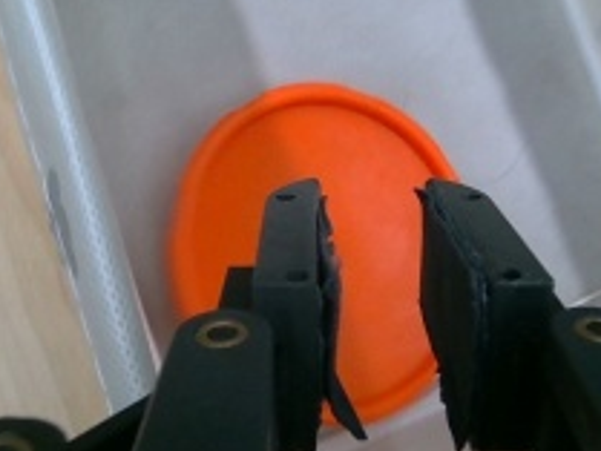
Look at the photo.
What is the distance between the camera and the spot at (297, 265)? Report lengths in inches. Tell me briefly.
The spot at (297, 265) is at a depth of 3.2 in.

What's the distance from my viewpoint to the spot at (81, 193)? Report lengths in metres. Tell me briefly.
From the lens, the spot at (81, 193) is about 0.092 m away.

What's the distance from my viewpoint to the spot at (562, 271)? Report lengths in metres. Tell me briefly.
The camera sees the spot at (562, 271) at a depth of 0.323 m.

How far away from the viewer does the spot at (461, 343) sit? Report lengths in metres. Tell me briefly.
Relative to the camera, the spot at (461, 343) sits at a depth of 0.082 m.

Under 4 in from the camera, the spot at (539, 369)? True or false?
True.

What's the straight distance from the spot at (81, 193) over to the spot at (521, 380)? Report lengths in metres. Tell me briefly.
Between the spot at (81, 193) and the spot at (521, 380), the distance is 0.065 m.

